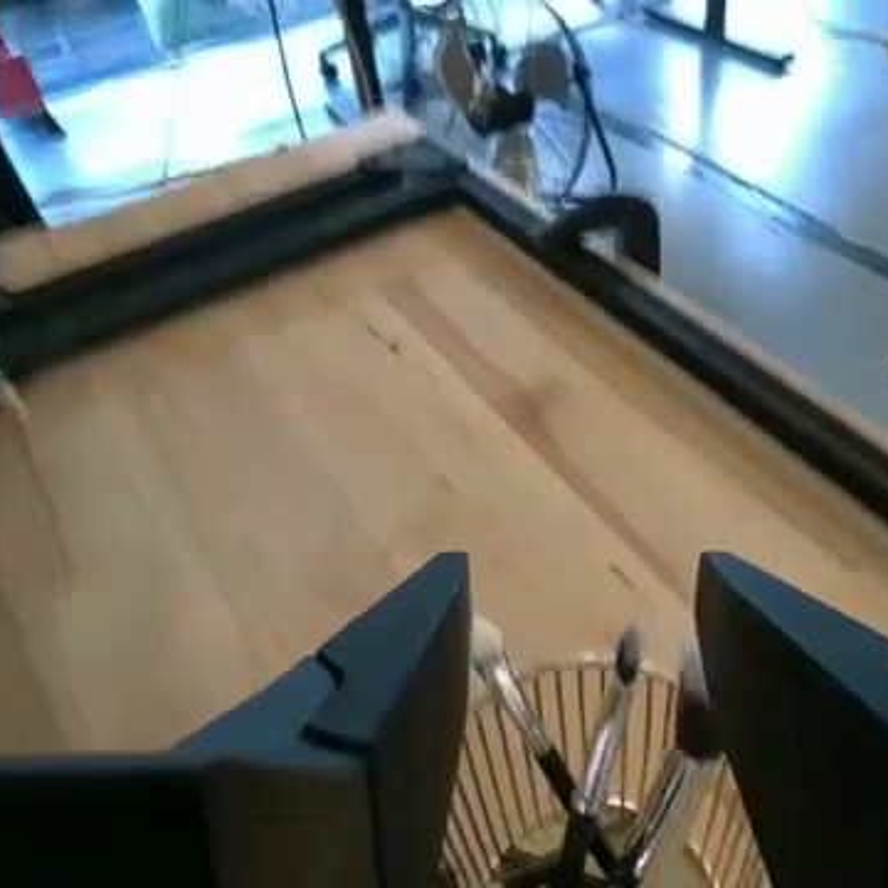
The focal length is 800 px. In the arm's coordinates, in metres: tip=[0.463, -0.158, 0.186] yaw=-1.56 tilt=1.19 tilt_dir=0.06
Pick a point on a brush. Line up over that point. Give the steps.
Brush: at (694, 753)
Where the gripper would land: (622, 859)
Offset right in the picture: about 0.018 m
Offset up in the picture: about 0.018 m
Picture right, in the arm's axes = (cos(yaw), sin(yaw)) = (cos(-1.56), sin(-1.56)) = (0.011, -1.000)
Picture up, in the arm's axes = (-sin(yaw), cos(yaw)) = (1.000, 0.011)
Move = offset right * picture right + offset up * picture up = 0.018 * (0.011, -1.000) + 0.018 * (1.000, 0.011) = (0.018, -0.018) m
Goal = tip + move = (0.463, -0.158) + (0.018, -0.018) = (0.481, -0.176) m
Length of the move = sqrt(0.018^2 + (-0.018)^2) = 0.025 m
Already lined up (within 0.02 m)? 0.025 >= 0.02, so no
